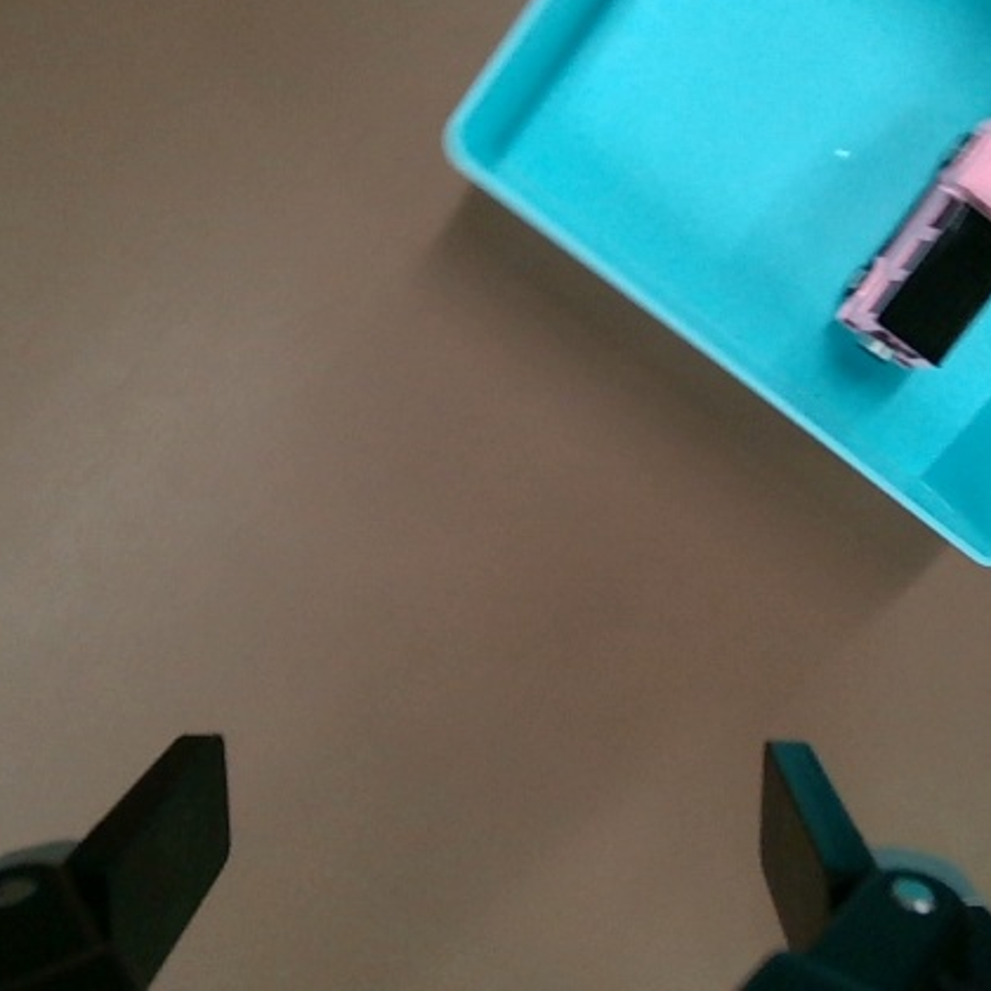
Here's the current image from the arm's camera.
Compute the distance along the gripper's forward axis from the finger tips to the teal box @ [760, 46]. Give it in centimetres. Looks like 31.0 centimetres.
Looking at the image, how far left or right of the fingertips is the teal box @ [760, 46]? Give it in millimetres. For the teal box @ [760, 46]: 110 millimetres to the right.
